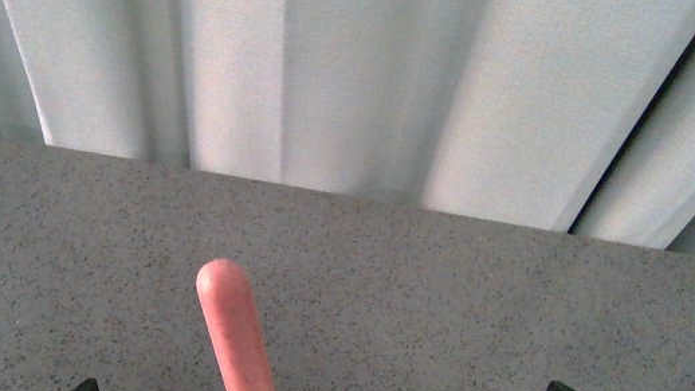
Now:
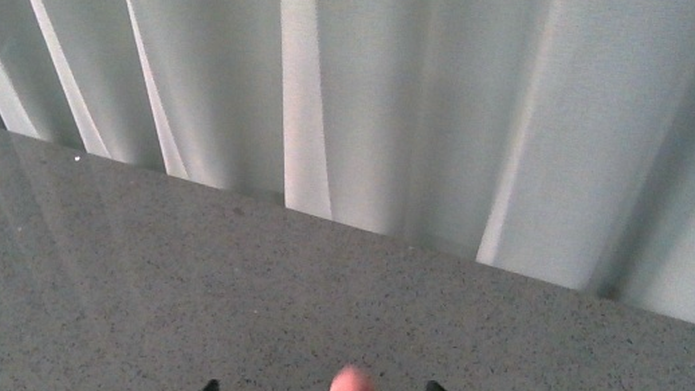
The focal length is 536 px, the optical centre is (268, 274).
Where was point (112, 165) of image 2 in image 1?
out of view
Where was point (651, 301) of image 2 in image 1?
[191, 167]
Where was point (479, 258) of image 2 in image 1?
[44, 145]
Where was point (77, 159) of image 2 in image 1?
out of view
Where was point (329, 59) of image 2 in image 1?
out of view
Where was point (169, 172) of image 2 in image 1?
out of view
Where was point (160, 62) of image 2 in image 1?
out of view
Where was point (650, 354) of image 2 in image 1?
[166, 211]
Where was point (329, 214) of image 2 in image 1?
out of view
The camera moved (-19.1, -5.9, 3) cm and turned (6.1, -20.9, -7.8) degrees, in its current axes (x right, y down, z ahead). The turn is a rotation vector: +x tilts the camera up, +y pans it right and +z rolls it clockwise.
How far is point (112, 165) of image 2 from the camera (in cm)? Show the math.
Same point in image 1: out of view, so can't triangulate
Depth by eye: about 65.3 cm
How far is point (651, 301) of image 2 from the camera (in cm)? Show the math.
Same point in image 1: (191, 167)
Lens distortion: small
Without the rotation = (191, 167) rotated by (-6.1, 20.9, 7.8) degrees = (400, 228)
Disparity in x = 400 - 651 = -251 px
Pixels from centre = 400 - 268 = 132 px
Depth = (focal length * move right - pixels from centre * move ahead) / disparity = (536 * (-19.1) - 132 * 3) / (-251) = (-10237.6 - 396) / (-251) = -10633.6 / (-251) = 42.4 cm
